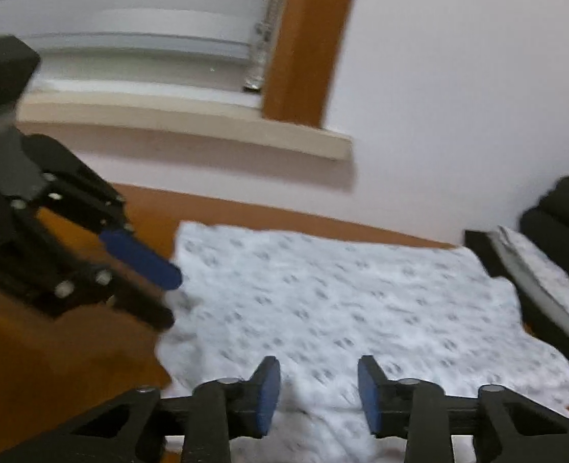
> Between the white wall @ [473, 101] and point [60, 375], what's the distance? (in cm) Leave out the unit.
53.0
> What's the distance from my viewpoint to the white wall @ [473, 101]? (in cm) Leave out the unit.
44.6
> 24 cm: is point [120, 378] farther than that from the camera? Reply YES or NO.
NO
